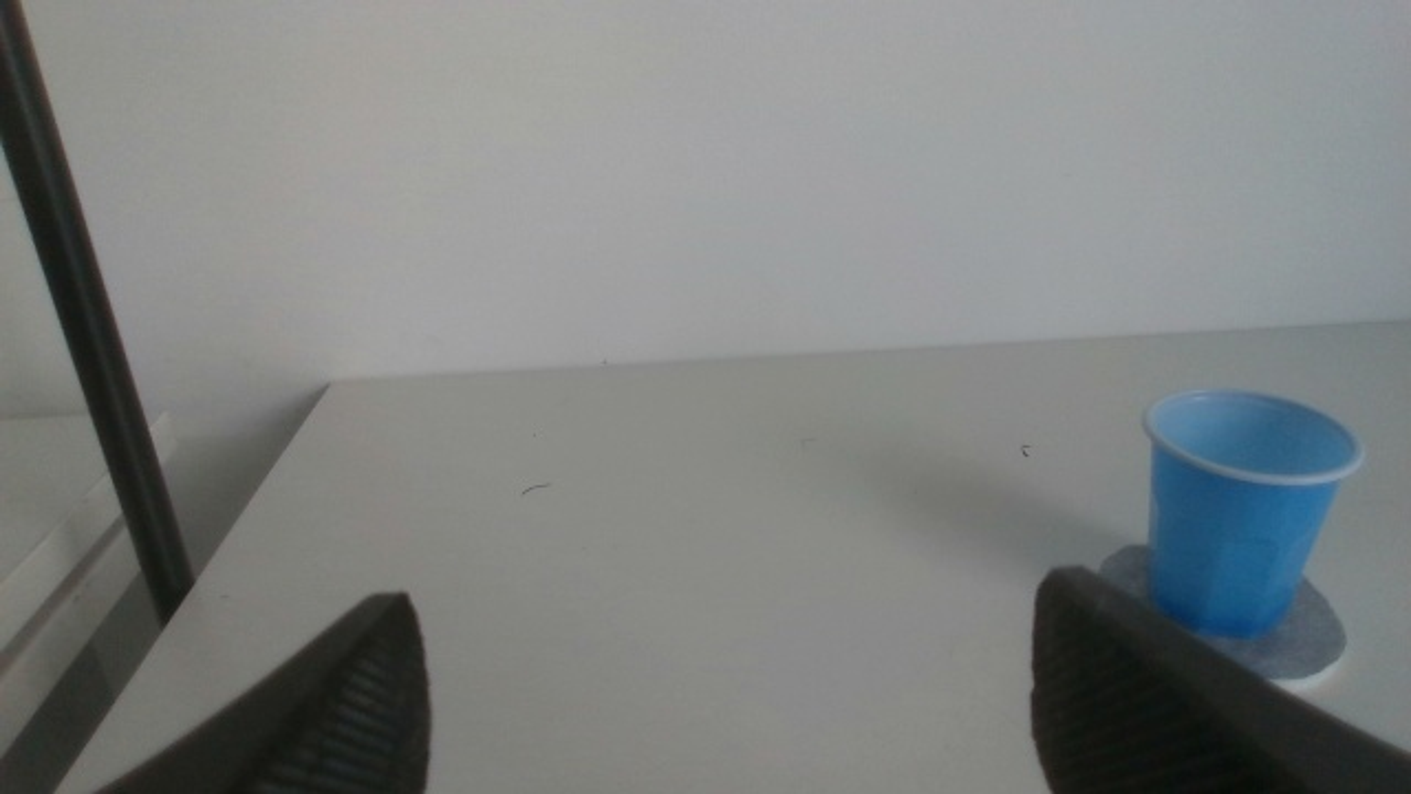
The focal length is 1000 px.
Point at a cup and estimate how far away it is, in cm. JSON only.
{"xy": [1257, 455], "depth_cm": 38.8}
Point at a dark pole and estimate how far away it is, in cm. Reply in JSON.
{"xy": [40, 175], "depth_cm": 37.1}
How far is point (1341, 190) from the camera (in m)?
0.611
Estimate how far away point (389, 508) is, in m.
0.495
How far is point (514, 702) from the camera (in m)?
0.363
